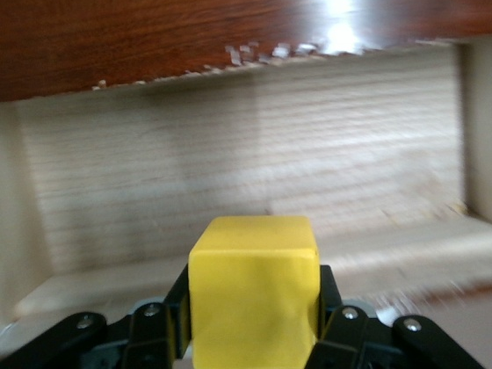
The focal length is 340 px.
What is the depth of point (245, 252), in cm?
12.9
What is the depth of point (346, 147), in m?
0.234
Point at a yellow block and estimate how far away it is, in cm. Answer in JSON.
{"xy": [255, 265], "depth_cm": 12.9}
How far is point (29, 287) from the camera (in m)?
0.208
